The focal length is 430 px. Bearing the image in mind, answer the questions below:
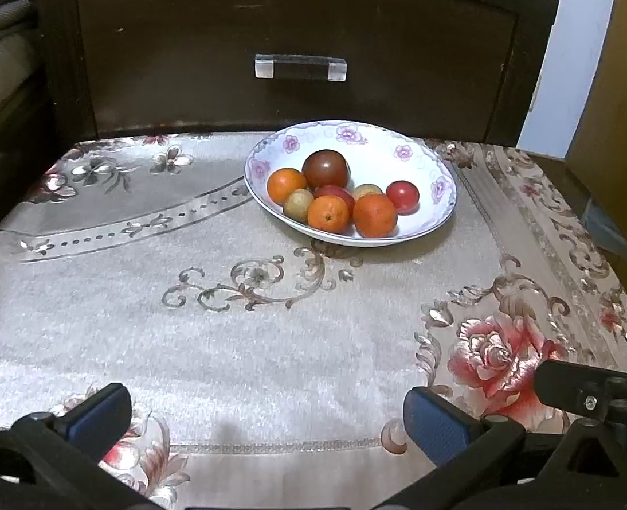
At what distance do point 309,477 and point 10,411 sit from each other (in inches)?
7.31

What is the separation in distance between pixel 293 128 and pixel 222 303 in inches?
8.00

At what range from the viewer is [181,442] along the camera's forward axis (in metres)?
0.211

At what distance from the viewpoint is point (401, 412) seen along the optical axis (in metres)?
0.240

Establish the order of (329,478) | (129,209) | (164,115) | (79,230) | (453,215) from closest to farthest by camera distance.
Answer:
(329,478) → (79,230) → (129,209) → (453,215) → (164,115)

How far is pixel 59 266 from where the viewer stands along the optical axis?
0.953 ft

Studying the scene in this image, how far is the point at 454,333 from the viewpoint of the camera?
28.5 cm

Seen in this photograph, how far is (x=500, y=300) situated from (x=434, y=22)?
278mm

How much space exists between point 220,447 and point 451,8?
0.433m

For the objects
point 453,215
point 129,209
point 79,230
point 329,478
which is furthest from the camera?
point 453,215

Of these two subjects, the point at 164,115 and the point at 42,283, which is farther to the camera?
the point at 164,115

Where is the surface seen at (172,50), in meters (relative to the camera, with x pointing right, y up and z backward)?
(-0.135, 0.208, -0.377)

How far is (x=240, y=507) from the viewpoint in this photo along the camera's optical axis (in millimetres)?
189

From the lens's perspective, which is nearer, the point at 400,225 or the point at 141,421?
the point at 141,421

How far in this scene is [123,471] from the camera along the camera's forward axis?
0.192m

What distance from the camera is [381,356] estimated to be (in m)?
0.269

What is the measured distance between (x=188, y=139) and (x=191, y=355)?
10.18 inches

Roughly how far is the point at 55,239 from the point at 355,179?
274 mm

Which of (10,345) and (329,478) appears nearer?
(329,478)

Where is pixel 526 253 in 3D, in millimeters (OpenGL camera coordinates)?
(194, 4, -353)

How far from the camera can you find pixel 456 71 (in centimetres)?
41.4

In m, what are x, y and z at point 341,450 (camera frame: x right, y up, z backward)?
(0.018, -0.108, -0.219)

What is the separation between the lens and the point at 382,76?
0.417 meters
